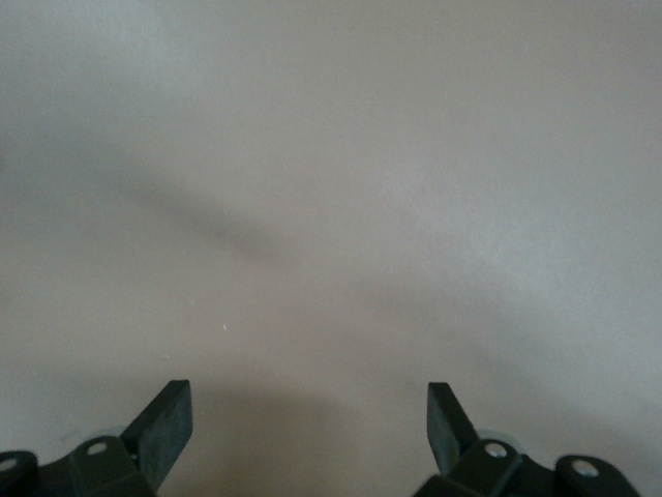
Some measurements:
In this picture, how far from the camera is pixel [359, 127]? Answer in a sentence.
Pixel [359, 127] lies at roughly 33.2 cm from the camera.

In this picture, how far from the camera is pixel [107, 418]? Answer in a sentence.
Pixel [107, 418] lies at roughly 37.2 cm from the camera.

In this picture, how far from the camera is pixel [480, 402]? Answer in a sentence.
Pixel [480, 402] lies at roughly 39.2 cm from the camera.

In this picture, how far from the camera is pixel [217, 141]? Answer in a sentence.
Pixel [217, 141] lies at roughly 32.7 cm from the camera.

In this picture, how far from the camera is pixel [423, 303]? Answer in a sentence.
Pixel [423, 303] lies at roughly 36.7 cm from the camera.

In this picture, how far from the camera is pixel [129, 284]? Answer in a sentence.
Pixel [129, 284] lies at roughly 34.7 cm from the camera.

